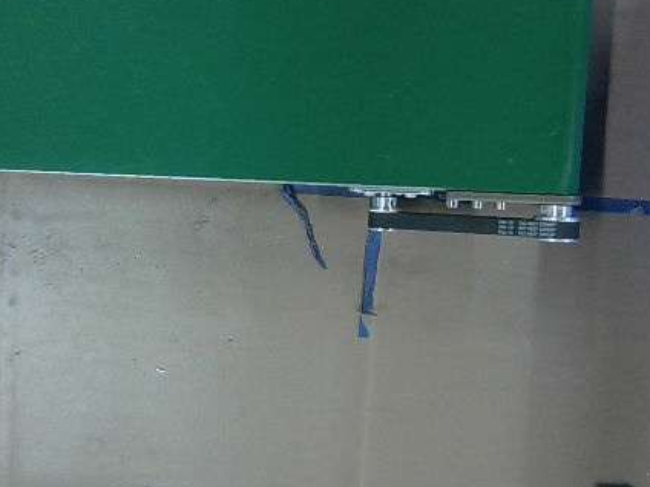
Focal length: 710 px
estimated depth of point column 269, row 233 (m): 0.486
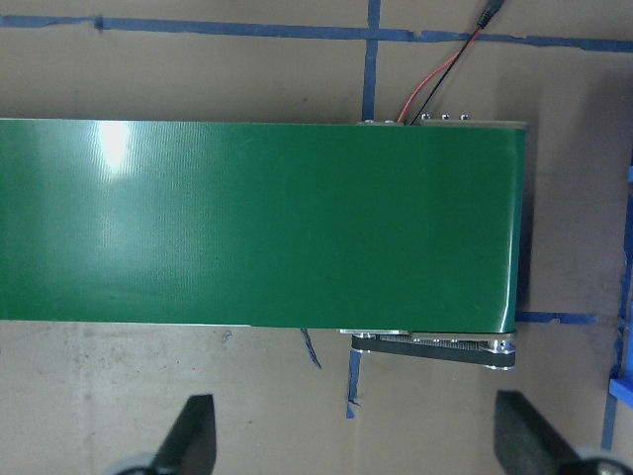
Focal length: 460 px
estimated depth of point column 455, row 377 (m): 0.420
